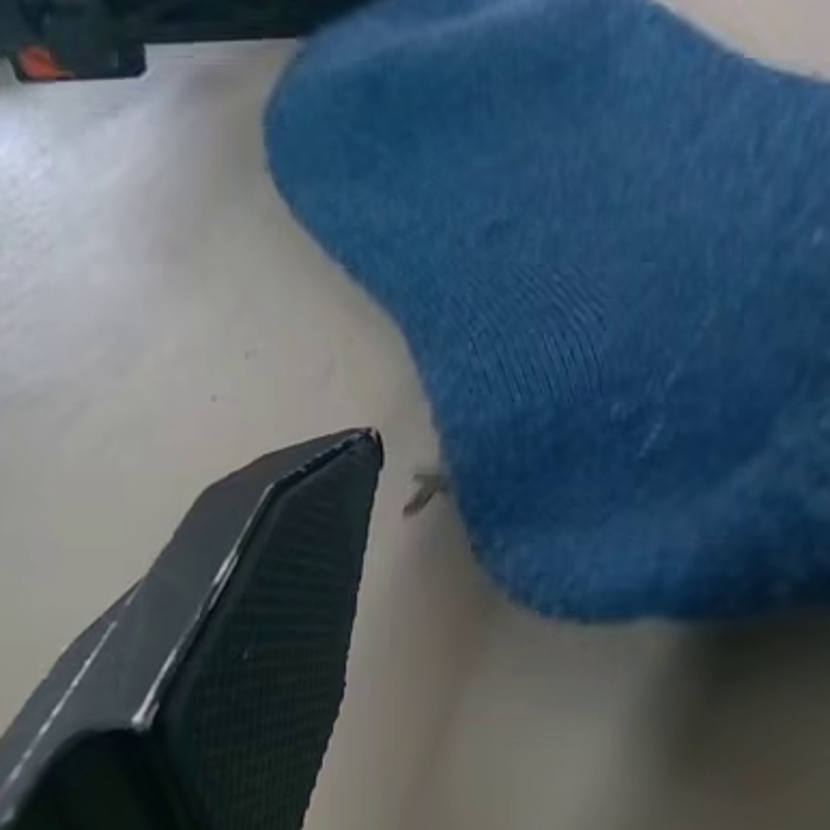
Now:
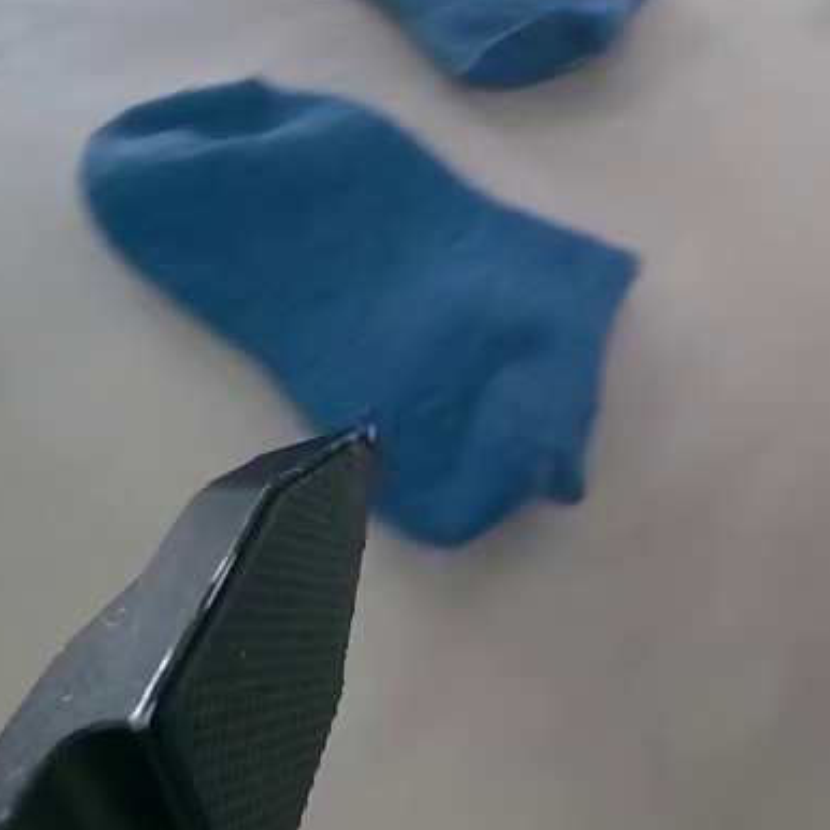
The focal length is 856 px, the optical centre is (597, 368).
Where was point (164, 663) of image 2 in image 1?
on the gripper
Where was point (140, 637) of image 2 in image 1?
on the gripper
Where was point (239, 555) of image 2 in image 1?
on the gripper
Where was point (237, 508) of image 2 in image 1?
on the gripper
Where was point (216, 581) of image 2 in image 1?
on the gripper
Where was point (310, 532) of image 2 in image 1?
on the gripper
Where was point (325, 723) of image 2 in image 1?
on the gripper
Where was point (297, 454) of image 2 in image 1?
on the gripper
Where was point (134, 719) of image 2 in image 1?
on the gripper
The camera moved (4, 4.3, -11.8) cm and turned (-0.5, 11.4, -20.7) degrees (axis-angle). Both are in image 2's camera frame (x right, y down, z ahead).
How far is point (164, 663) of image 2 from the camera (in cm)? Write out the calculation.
Match in image 1: it moves with the camera, so can't triangulate
Depth: about 5.9 cm
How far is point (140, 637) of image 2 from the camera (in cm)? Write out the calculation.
Match in image 1: it moves with the camera, so can't triangulate
Depth: about 6.1 cm
